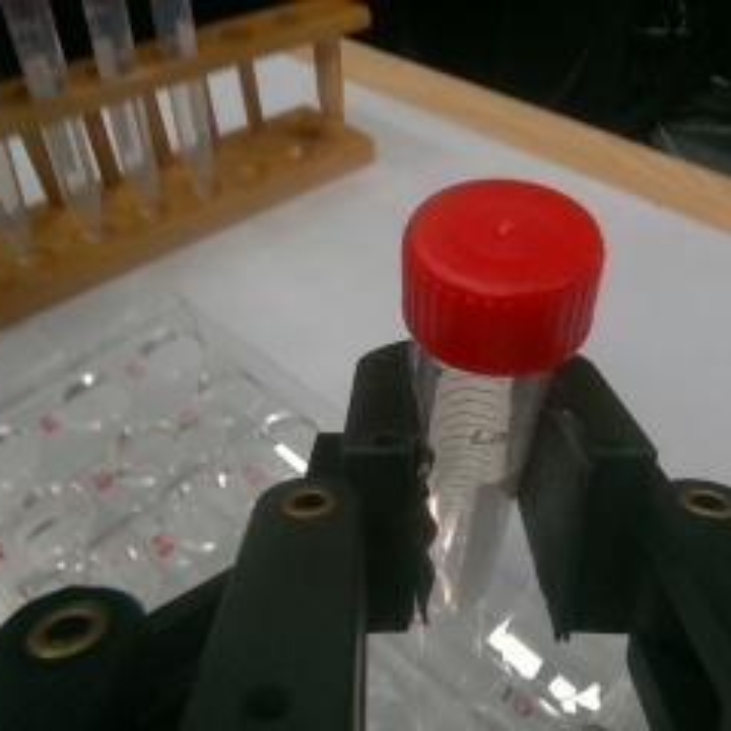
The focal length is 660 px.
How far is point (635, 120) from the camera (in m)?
1.653
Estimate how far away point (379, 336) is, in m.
0.287
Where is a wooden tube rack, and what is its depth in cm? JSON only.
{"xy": [293, 147], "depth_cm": 38.1}
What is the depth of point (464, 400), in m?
0.068
